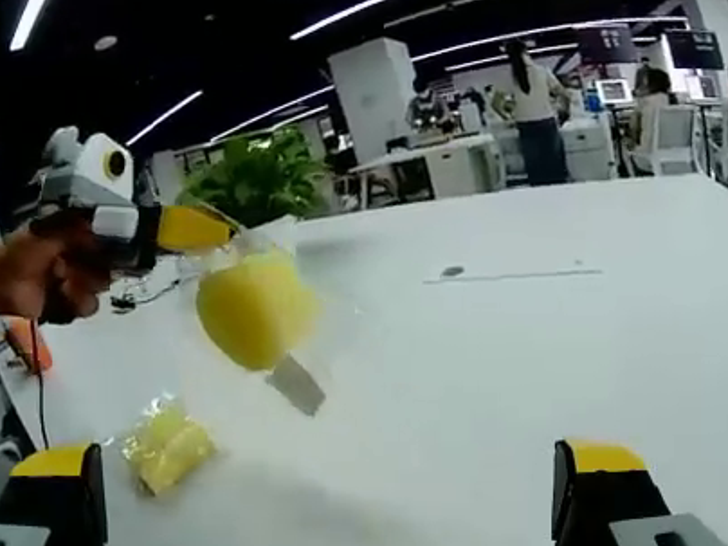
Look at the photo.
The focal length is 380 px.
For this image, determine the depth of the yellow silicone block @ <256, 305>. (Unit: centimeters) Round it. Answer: 23 cm.
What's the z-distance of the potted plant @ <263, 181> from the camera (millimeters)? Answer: 802 mm, roughly.
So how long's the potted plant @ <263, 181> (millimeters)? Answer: close to 315 mm
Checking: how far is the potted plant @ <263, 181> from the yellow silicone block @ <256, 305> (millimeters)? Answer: My estimate is 622 mm.
